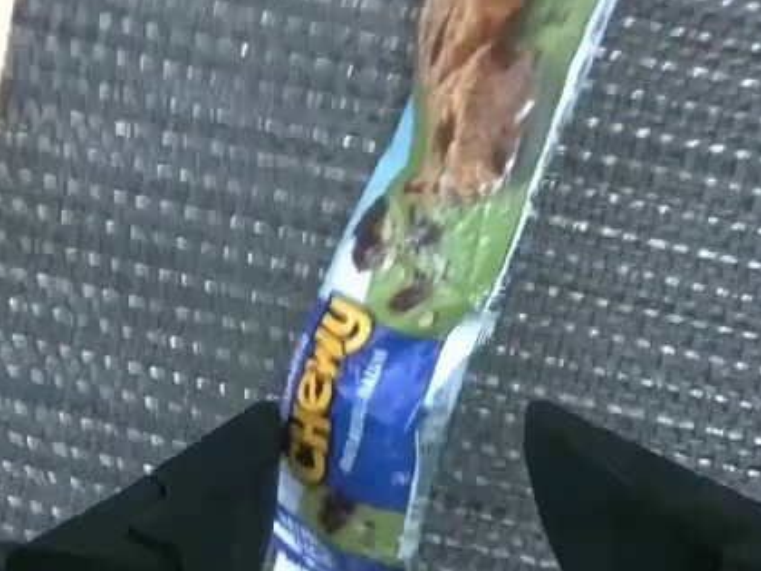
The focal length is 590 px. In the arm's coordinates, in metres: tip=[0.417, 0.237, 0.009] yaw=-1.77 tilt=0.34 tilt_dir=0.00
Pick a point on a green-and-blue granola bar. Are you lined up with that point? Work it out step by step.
Green-and-blue granola bar: at (392, 358)
Going straight down, the gripper lands at: (407, 423)
Error right in the image ~ -0.003 m
Error up in the image ~ 0.013 m
Image right, in the arm's axes = (cos(yaw), sin(yaw)) = (cos(-1.77), sin(-1.77)) = (-0.198, -0.980)
Image up, in the arm's axes = (-sin(yaw), cos(yaw)) = (0.980, -0.198)
Move = error right * image right + error up * image up = -0.003 * (-0.198, -0.980) + 0.013 * (0.980, -0.198) = (0.013, 0.000) m
Target = tip + move = (0.417, 0.237) + (0.013, 0.000) = (0.430, 0.237) m
Length of the move = sqrt(0.013**2 + 0.000**2) = 0.013 m
Lined up (within 0.02 m)? 0.013 < 0.02, so yes
